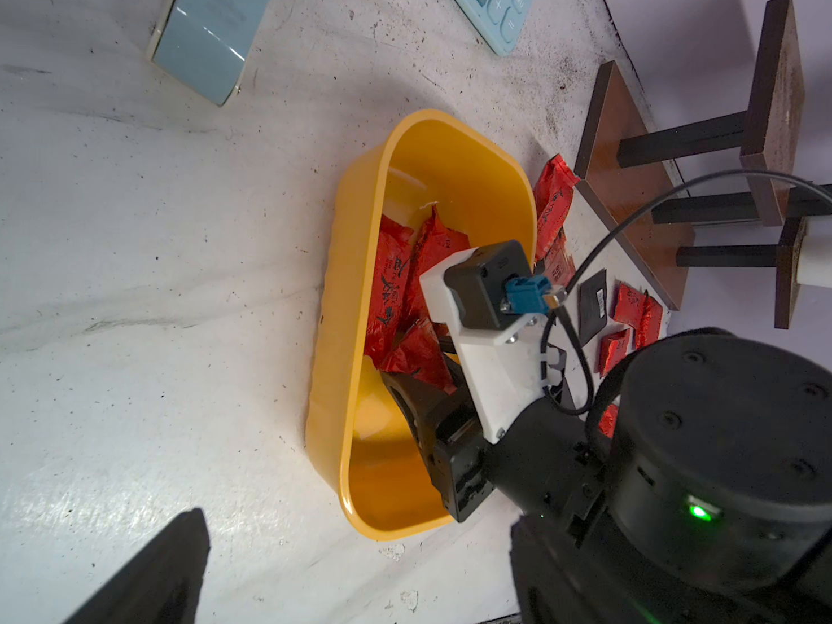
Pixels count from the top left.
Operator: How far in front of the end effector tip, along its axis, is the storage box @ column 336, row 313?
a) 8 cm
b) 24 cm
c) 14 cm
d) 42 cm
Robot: c) 14 cm
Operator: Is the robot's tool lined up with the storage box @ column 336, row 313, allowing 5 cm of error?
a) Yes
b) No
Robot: a) Yes
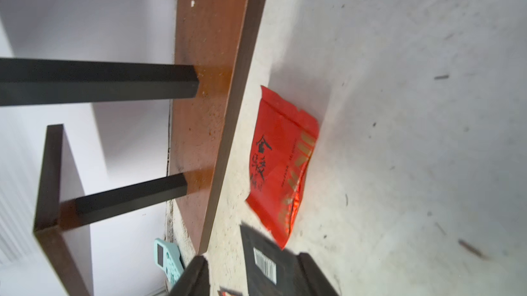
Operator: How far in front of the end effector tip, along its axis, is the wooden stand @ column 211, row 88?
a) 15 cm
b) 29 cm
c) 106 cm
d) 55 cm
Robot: a) 15 cm
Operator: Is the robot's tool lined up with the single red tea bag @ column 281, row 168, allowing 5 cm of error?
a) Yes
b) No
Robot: a) Yes
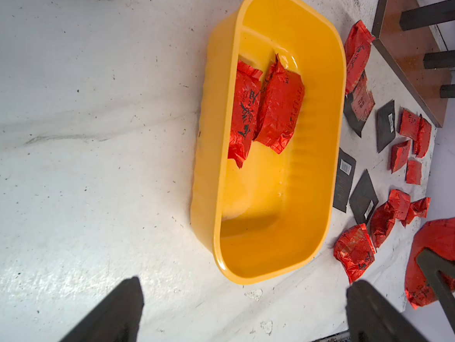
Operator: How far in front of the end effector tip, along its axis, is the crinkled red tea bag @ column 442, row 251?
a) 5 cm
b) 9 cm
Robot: b) 9 cm
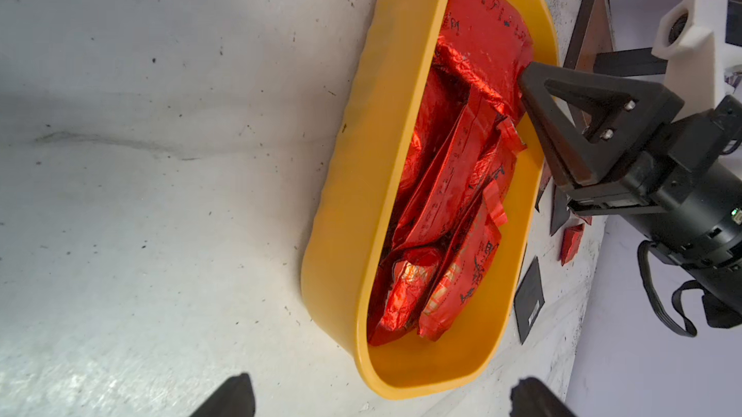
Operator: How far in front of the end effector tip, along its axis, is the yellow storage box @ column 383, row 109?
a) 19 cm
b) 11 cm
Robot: b) 11 cm
